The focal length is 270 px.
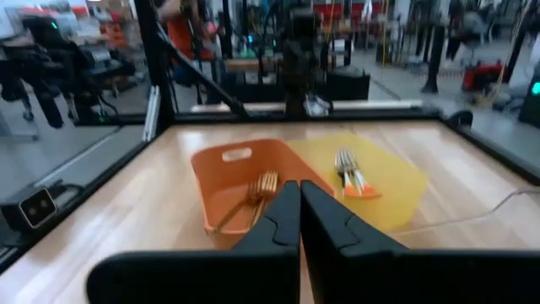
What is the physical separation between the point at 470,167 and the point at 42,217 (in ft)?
2.20

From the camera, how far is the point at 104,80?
0.89 metres

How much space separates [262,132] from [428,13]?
411.3 centimetres

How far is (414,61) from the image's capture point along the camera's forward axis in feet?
12.82

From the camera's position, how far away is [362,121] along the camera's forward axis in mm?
723

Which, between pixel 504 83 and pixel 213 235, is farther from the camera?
pixel 504 83

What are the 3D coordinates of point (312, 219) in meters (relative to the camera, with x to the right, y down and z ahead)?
(0.013, 0.019, 0.078)

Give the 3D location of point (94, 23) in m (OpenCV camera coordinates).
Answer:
(-1.973, -1.476, 3.069)

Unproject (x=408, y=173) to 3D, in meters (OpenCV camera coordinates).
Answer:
(0.190, 0.027, 0.368)

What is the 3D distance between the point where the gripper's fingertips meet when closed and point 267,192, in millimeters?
302

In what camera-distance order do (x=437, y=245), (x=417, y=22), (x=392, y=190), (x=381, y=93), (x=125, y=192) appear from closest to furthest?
(x=437, y=245)
(x=392, y=190)
(x=125, y=192)
(x=381, y=93)
(x=417, y=22)

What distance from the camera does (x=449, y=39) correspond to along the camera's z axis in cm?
371.1

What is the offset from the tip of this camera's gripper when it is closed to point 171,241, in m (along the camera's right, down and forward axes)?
(-0.131, 0.091, 0.231)

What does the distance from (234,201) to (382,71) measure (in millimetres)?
4234

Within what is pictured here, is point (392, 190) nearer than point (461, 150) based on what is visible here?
Yes

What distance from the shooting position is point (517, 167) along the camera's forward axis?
1.471 ft

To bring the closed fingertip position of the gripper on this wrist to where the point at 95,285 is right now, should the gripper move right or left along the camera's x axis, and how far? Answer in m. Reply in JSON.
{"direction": "left", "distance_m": 0.033}

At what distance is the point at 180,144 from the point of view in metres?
0.63

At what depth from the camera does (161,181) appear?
47.6cm

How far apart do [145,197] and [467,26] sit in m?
4.52

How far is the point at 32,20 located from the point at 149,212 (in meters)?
0.65

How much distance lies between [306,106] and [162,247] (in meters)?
0.53

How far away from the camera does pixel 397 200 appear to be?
376mm

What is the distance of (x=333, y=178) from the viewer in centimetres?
45.3

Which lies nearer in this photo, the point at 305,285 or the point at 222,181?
the point at 305,285

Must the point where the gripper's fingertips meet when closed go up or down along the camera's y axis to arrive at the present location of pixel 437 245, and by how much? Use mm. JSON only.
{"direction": "down", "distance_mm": 89}

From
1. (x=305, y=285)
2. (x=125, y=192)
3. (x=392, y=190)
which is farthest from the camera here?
(x=125, y=192)
